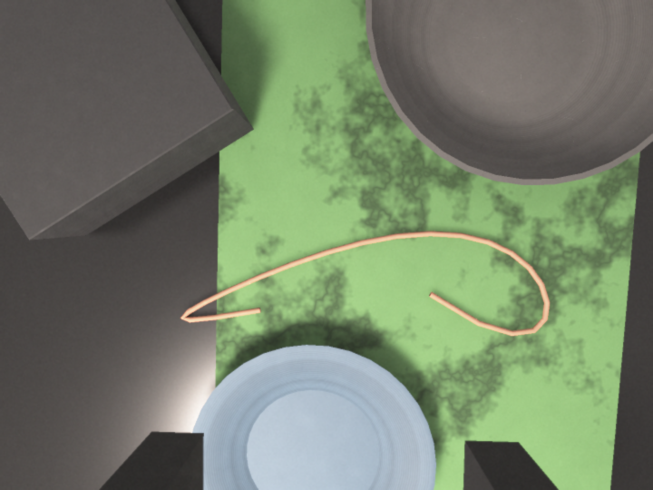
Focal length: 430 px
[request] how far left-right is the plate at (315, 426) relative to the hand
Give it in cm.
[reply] Left by 1.3 centimetres
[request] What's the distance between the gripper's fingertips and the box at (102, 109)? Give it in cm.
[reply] Around 20.1 centimetres
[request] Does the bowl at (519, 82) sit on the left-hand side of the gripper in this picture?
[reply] Nope
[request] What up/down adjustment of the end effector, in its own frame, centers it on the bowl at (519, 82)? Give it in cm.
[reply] Up by 13.2 centimetres
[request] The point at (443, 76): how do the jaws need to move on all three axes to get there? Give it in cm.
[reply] Right by 6.2 centimetres / up by 13.6 centimetres / forward by 17.4 centimetres
